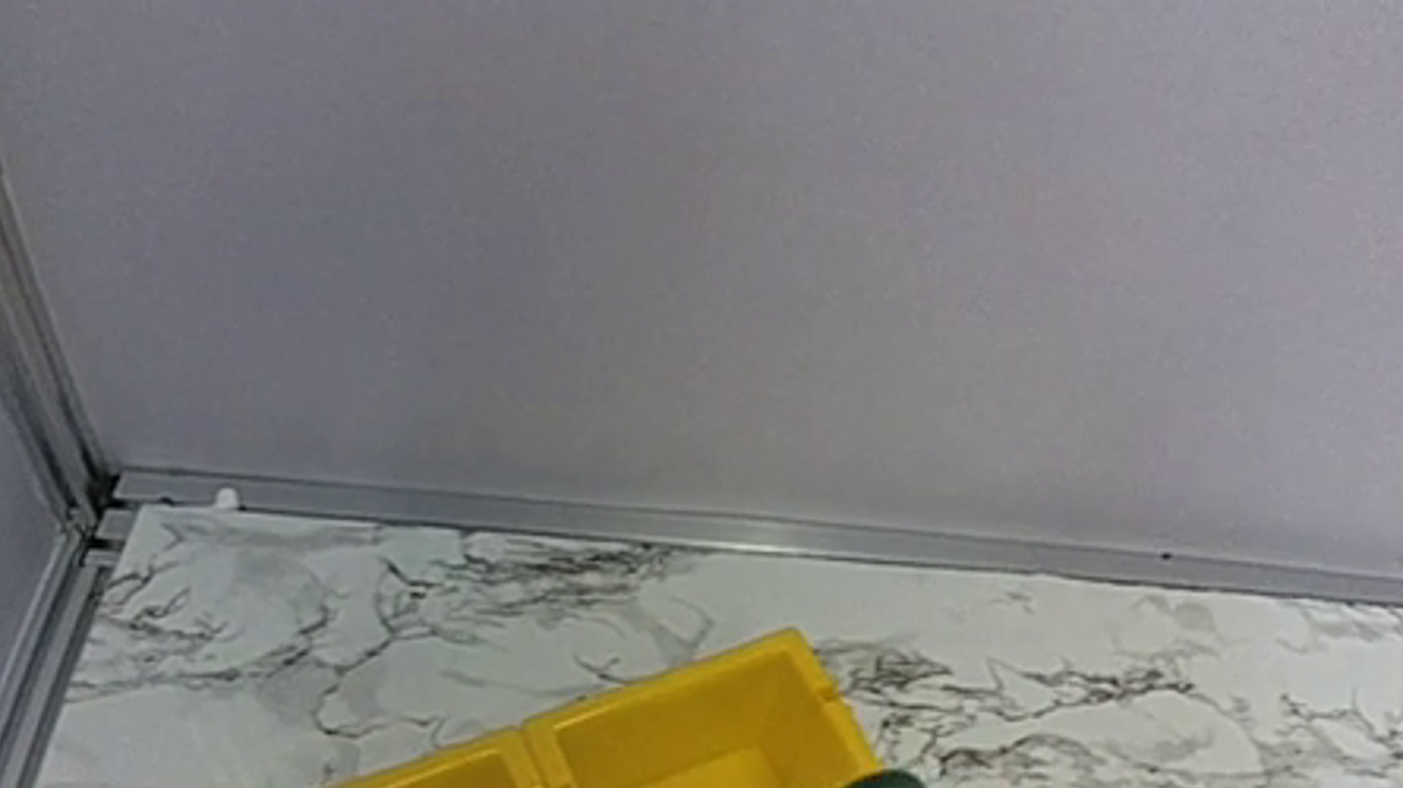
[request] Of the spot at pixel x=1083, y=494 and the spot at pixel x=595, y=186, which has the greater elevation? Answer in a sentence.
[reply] Of the spot at pixel x=1083, y=494 and the spot at pixel x=595, y=186, the spot at pixel x=595, y=186 is higher.
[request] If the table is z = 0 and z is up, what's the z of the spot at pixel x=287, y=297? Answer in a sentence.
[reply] Measured up from the table, the spot at pixel x=287, y=297 is at 11.8 cm.
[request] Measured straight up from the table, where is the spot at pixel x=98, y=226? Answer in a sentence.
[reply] Measured up from the table, the spot at pixel x=98, y=226 is at 15.8 cm.
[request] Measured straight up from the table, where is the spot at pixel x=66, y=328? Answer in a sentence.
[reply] Measured up from the table, the spot at pixel x=66, y=328 is at 9.4 cm.
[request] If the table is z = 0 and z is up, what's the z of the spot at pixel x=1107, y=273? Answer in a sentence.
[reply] Relative to the table, the height of the spot at pixel x=1107, y=273 is 17.8 cm.
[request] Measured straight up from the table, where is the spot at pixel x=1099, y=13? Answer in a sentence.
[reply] Relative to the table, the height of the spot at pixel x=1099, y=13 is 29.9 cm.
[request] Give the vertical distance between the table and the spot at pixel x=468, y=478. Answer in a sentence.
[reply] Measured up from the table, the spot at pixel x=468, y=478 is at 0.0 cm.
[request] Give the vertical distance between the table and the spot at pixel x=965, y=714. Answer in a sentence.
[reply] The spot at pixel x=965, y=714 is 0.0 cm above the table.
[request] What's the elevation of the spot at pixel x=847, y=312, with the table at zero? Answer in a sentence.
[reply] The spot at pixel x=847, y=312 is 13.5 cm above the table.
